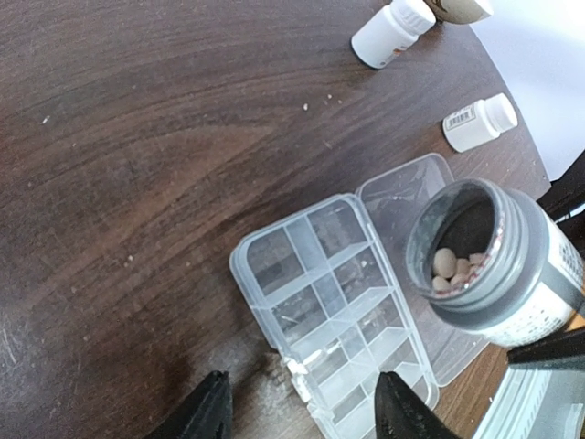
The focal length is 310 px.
Relative to the gripper, where exactly is the grey bottle at column 498, row 266: left/right, above/below, ahead/behind?
Right by 5.2 centimeters, up by 4.8 centimeters, back by 0.2 centimeters.
Relative to the gripper, where exactly is the lid at column 402, row 196: left/right, above/below, ahead/behind?
Right by 6.1 centimeters, up by 2.9 centimeters, forward by 11.4 centimeters.
Relative to the gripper, where exactly is the organiser box at column 302, row 274: left/right, above/below, ahead/behind?
Left by 0.1 centimeters, up by 1.2 centimeters, forward by 5.3 centimeters.
